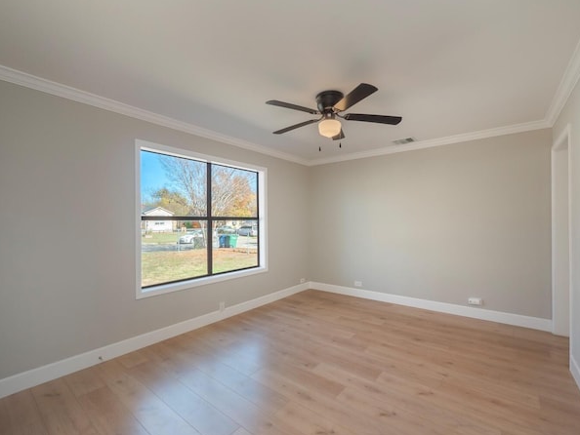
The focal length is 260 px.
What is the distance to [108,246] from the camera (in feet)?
9.25

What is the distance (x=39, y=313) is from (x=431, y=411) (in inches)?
134

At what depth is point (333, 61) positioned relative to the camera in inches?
82.7

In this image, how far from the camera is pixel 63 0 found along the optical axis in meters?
1.55

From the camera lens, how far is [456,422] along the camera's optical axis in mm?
1819

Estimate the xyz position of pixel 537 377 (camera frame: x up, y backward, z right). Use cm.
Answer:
(-145, -231, 223)

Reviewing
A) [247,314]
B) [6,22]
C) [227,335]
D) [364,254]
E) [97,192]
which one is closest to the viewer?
[6,22]

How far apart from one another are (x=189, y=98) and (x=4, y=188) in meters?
1.76

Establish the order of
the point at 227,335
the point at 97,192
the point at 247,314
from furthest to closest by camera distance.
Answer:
the point at 247,314 > the point at 227,335 > the point at 97,192

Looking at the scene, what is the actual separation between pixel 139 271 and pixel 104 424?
150 cm

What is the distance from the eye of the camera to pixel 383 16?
5.38 feet

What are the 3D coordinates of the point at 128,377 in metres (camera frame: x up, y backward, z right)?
(-1.49, -2.43, -1.49)

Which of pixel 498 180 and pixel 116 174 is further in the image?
pixel 498 180

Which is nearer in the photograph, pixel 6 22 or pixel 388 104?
pixel 6 22

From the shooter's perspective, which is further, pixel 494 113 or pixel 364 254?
pixel 364 254

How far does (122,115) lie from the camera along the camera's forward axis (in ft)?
9.70

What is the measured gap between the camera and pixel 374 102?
282cm

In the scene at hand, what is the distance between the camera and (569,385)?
7.17 ft

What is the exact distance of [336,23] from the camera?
1710 mm

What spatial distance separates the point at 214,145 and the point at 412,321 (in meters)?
3.79

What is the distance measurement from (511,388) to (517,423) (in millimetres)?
471

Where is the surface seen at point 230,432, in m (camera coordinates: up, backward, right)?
(-1.47, -1.78, -0.40)

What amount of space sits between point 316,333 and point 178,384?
1.70 meters
